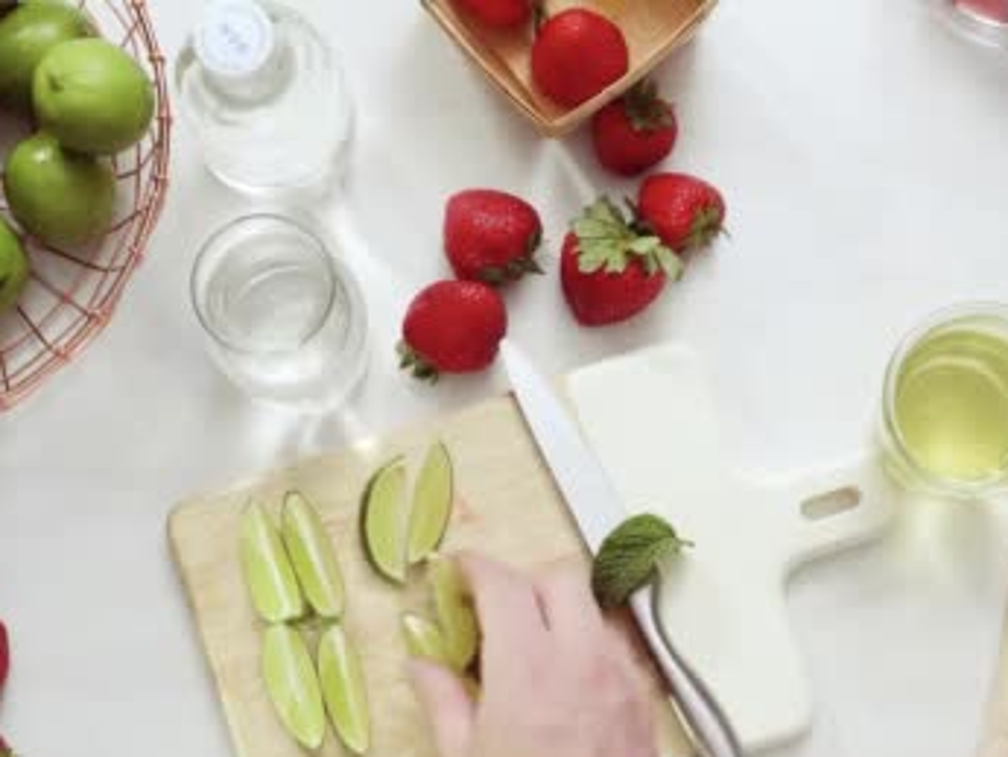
Input: Range to the chef's knife?
A: 43.2 inches
B: 4.9 inches
C: 10.2 inches
D: 21.0 inches
Output: A
Input: Range to the clear drinking glass at <980, 401>?
A: 10.1 inches
B: 43.6 inches
C: 21.0 inches
D: 4.9 inches
Output: B
Input: Range to the lime wedge at <343, 688>?
A: 42.9 inches
B: 26.2 inches
Output: A
Input: How long is the lime wedge at <343, 688> in actual size?
A: 2.1 inches
B: 1.1 inches
Output: A
